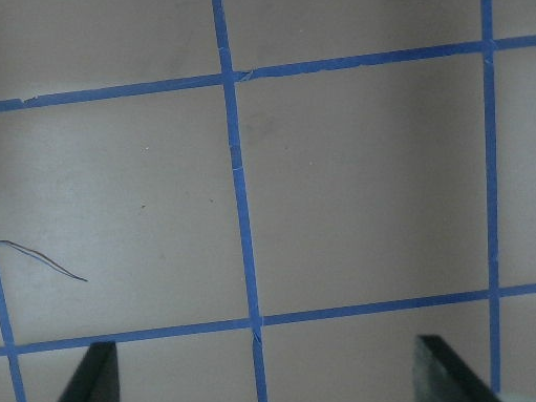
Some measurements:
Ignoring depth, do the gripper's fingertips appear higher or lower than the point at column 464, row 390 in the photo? Higher.
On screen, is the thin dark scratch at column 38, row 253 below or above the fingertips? Above.
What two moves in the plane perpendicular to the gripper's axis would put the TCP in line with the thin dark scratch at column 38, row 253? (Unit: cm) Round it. Left: 19 cm; down: 5 cm.
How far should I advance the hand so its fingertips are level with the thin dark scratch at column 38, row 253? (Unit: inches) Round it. 12 in.
